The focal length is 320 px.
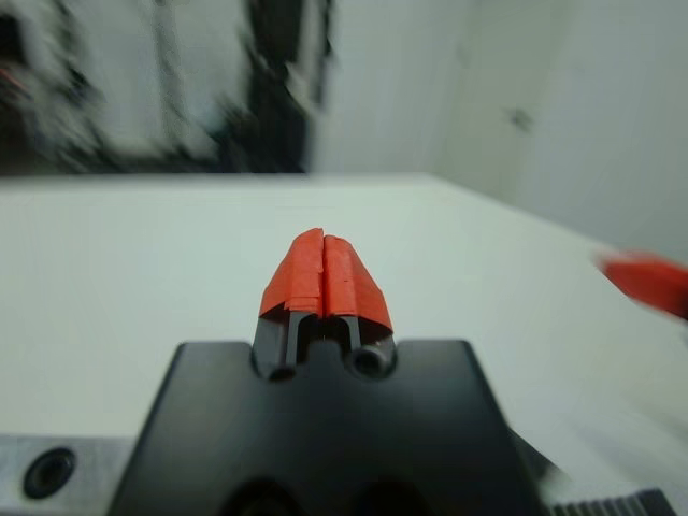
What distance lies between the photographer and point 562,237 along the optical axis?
658 mm

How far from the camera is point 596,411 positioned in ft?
0.810

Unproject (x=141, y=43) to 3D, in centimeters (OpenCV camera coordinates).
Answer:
(-116.3, -145.0, 203.9)

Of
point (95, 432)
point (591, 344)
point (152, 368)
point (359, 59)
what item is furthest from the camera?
point (359, 59)

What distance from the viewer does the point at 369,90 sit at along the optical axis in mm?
2171

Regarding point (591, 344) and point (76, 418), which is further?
point (591, 344)

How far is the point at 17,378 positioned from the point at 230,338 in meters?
0.125

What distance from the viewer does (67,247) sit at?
30.6 cm

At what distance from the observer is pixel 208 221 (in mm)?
412

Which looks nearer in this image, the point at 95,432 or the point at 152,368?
the point at 95,432

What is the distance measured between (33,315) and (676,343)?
0.630 metres

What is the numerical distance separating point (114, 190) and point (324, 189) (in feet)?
1.164

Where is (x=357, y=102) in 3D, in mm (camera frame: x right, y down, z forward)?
(231, -1140, 2196)

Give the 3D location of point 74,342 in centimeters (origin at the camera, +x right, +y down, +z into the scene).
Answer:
(-16.7, 4.8, 21.5)

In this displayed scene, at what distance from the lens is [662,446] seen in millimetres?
224

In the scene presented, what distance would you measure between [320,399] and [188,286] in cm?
26.9

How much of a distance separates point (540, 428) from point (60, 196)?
55.3 cm

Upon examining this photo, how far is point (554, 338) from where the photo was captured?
1.067 ft

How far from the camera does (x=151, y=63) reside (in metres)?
2.106

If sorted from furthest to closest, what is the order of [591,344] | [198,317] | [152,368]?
[591,344]
[198,317]
[152,368]

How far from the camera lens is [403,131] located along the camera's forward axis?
2.345m

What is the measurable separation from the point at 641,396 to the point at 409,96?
2.381m

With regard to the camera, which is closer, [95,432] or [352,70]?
[95,432]
